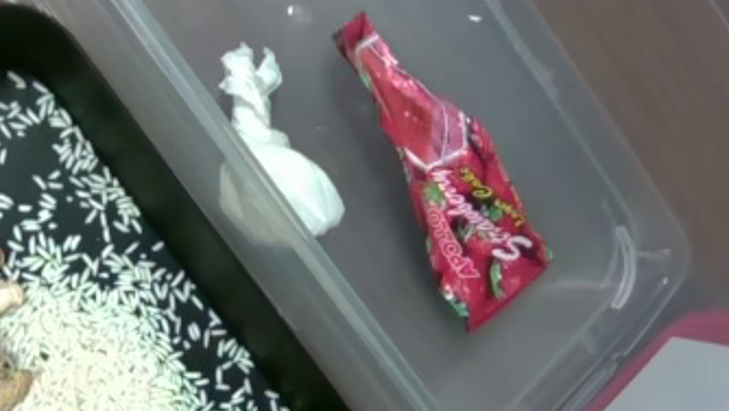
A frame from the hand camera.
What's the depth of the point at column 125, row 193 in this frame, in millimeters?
about 257 millimeters
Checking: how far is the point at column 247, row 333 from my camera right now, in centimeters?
about 27.0 centimeters
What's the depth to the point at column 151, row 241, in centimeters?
about 26.0 centimeters
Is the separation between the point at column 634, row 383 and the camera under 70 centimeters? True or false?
true
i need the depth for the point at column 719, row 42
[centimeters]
about 28.3 centimeters
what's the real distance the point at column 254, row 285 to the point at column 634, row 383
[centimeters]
about 17.3 centimeters
